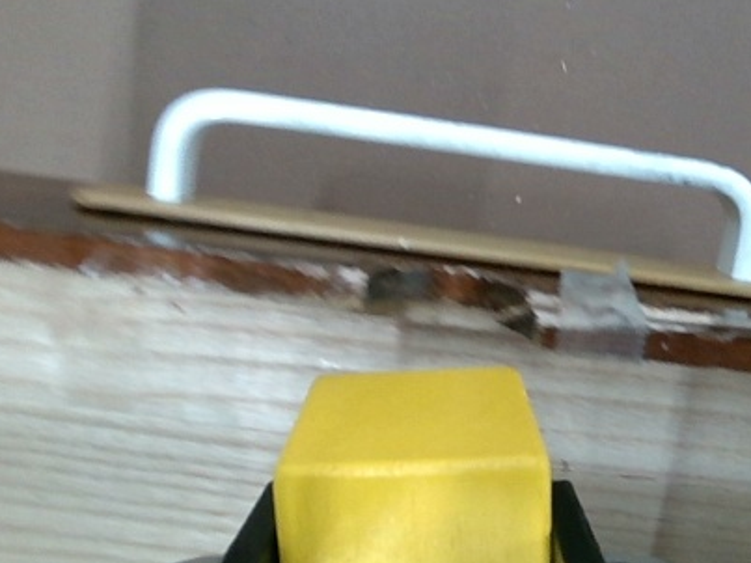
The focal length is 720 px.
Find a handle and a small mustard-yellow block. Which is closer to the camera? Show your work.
Handle: pixel (200, 109), depth ~ 18.4 cm
Small mustard-yellow block: pixel (412, 481), depth ~ 13.0 cm
Compare the depths: 13.0 < 18.4
Answer: small mustard-yellow block
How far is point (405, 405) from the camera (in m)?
0.155
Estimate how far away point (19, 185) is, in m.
0.200
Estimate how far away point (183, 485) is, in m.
0.237
